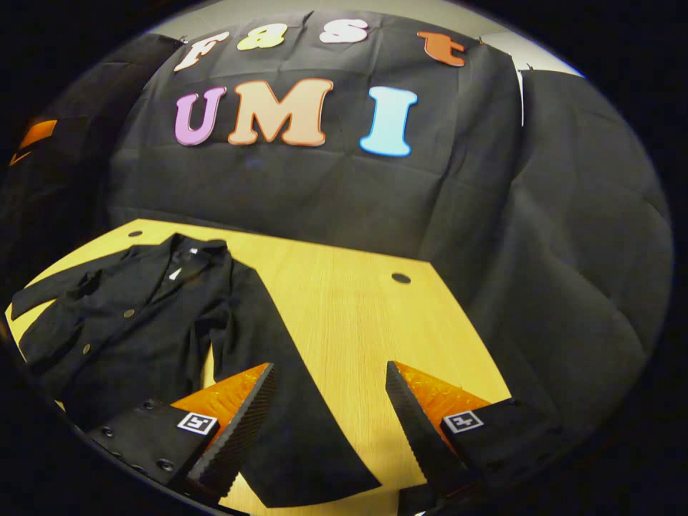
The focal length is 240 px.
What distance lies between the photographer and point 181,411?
0.185 ft

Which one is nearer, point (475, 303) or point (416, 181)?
point (416, 181)

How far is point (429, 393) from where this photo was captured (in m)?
0.094

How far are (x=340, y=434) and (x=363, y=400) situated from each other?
2.44 inches

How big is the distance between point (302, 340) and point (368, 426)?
175 mm

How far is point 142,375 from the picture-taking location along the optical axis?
17.4 cm

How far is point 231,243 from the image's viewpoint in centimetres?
63.9

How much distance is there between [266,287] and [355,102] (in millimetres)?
695

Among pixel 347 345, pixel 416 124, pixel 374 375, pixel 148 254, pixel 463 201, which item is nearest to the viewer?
pixel 374 375

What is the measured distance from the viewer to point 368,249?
2.640 ft

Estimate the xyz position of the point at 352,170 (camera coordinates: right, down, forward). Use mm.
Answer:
(31, -322, 714)

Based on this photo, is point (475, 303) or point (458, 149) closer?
point (458, 149)

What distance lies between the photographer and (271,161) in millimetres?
726

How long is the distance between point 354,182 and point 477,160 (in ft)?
1.432

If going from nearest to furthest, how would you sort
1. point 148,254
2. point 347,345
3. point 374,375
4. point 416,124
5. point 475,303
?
point 374,375 < point 347,345 < point 148,254 < point 416,124 < point 475,303

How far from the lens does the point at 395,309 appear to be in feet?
1.447

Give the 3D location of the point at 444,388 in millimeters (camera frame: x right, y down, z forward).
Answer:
(55, 75, 97)

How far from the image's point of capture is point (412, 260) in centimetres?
73.1

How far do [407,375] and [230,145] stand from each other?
0.925 meters

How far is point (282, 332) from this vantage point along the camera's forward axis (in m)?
0.331

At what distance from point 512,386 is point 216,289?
888mm

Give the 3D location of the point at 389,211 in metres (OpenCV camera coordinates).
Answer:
(0.149, -0.176, 0.749)

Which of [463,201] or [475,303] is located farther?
[475,303]
